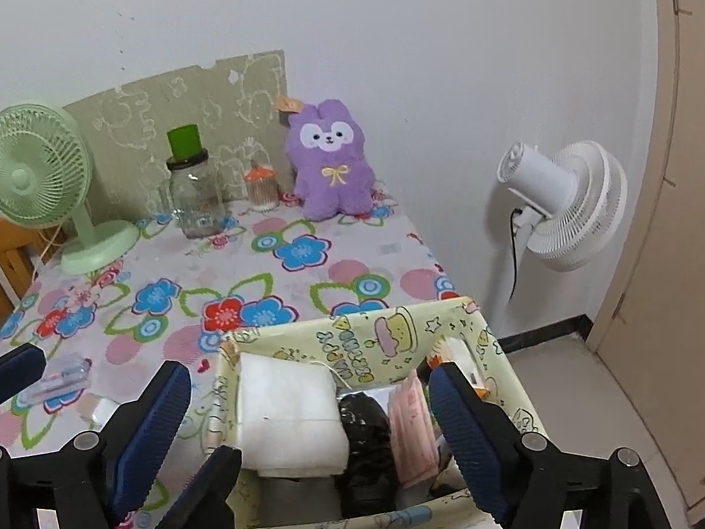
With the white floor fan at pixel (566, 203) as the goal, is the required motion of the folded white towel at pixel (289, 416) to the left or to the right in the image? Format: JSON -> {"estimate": "right"}
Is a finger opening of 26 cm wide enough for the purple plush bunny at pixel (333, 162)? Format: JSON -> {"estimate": true}
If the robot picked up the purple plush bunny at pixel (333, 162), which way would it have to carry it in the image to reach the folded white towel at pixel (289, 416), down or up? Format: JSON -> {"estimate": "down"}
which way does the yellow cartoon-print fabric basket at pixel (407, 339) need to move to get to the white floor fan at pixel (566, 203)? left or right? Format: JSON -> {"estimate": "right"}
